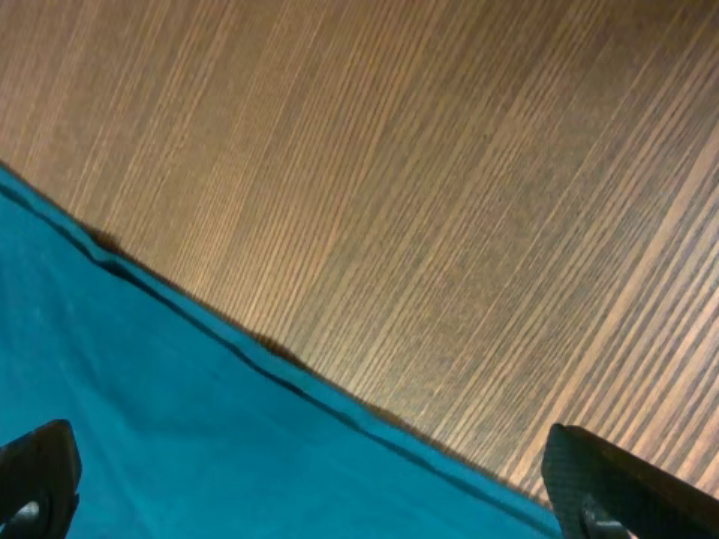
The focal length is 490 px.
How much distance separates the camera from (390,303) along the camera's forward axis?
232 millimetres

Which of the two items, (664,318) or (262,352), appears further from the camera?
(262,352)

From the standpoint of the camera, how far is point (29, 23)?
0.284 meters

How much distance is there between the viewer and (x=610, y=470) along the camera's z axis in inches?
3.10

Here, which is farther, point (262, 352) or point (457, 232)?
point (262, 352)

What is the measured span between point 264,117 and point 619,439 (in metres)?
0.219

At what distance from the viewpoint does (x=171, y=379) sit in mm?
263

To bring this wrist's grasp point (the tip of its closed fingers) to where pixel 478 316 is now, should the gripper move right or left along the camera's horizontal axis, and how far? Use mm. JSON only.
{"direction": "right", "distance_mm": 60}

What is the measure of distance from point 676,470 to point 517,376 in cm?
6.9

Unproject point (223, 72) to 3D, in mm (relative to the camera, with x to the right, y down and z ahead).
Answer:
(-72, -104, 251)

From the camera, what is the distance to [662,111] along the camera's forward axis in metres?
0.203

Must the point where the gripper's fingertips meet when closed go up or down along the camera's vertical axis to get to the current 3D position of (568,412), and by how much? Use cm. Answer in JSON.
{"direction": "down", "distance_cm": 2.7}

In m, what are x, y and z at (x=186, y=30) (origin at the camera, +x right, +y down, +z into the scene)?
(-0.094, -0.130, 0.256)

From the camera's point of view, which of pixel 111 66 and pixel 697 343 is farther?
pixel 111 66

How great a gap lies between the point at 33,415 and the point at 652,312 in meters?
0.342

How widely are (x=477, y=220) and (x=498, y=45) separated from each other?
7.7 centimetres

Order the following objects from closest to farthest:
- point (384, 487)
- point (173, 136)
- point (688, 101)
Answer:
point (688, 101) < point (384, 487) < point (173, 136)

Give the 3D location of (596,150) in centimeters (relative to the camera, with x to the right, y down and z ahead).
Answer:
(9.8, -5.0, 20.9)

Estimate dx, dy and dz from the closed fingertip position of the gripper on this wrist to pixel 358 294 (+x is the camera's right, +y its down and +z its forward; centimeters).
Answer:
(0.7, -2.3, 14.1)

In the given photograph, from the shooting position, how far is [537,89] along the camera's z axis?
0.214 meters

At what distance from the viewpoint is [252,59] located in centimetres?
24.6

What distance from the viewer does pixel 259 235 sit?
0.813ft

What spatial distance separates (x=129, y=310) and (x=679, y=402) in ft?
0.883

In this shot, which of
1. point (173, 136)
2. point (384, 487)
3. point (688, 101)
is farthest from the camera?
point (173, 136)

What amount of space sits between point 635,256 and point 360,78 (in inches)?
5.67

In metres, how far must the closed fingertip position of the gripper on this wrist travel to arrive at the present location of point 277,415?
0.161

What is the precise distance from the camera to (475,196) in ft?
0.725
